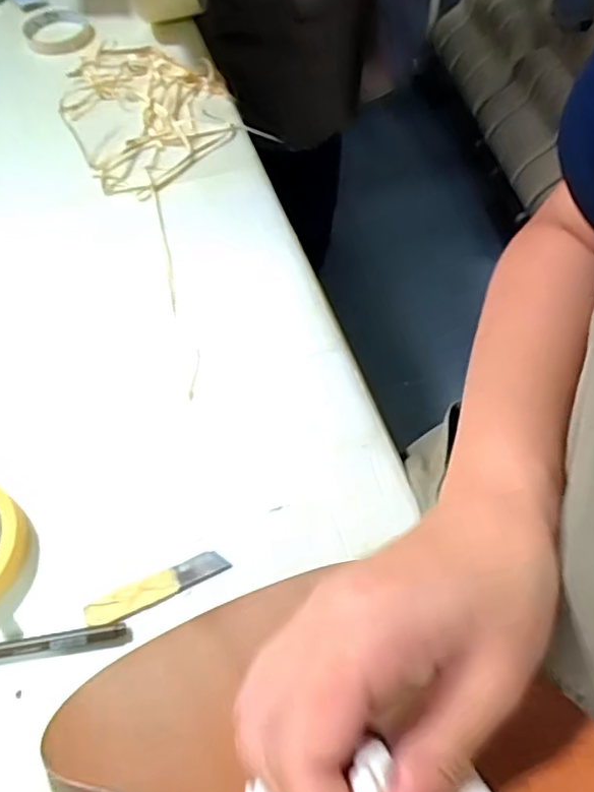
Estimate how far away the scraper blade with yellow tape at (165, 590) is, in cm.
42.4
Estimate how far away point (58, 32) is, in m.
0.774
